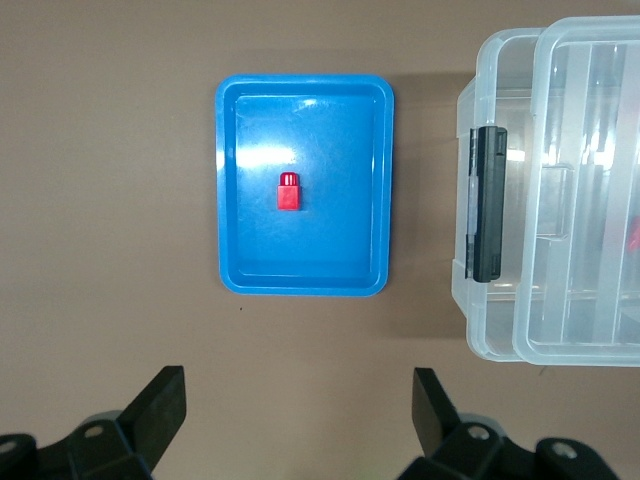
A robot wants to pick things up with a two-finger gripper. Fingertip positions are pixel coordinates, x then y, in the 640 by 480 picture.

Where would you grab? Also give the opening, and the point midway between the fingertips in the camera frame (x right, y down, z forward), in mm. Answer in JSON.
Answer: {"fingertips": [[274, 190], [306, 191]], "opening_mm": 51, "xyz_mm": [-51, -84, 612]}

